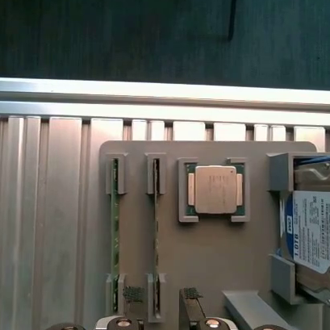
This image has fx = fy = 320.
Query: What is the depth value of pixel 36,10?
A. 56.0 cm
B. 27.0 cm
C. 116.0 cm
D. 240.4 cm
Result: C
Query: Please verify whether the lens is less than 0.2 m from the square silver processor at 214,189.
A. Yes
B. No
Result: B
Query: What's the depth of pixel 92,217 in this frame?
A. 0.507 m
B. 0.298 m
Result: B
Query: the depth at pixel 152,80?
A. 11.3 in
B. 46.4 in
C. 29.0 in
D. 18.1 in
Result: B
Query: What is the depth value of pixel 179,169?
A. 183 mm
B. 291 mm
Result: B
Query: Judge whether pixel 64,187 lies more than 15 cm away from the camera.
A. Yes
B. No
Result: A
